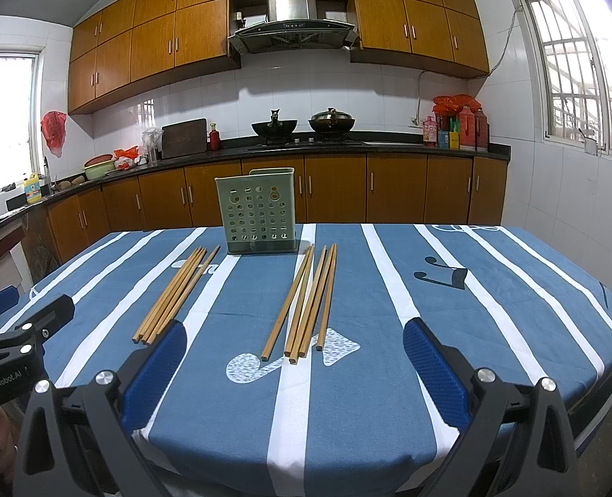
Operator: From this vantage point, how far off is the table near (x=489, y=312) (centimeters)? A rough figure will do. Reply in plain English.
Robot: Seen from the camera, the table near (x=489, y=312) lies at a depth of 28 cm.
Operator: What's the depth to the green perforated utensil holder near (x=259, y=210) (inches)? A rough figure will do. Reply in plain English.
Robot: The z-distance from the camera to the green perforated utensil holder near (x=259, y=210) is 17 in.
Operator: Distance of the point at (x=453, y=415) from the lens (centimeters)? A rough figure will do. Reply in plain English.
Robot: Relative to the camera, the point at (x=453, y=415) sits at a depth of 6 cm.
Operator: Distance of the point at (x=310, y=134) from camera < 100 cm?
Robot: no
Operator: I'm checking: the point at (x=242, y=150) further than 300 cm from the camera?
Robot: no
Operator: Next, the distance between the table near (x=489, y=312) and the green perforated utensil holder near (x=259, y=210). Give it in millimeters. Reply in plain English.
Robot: As the crow flies, the table near (x=489, y=312) to the green perforated utensil holder near (x=259, y=210) is 389 mm.
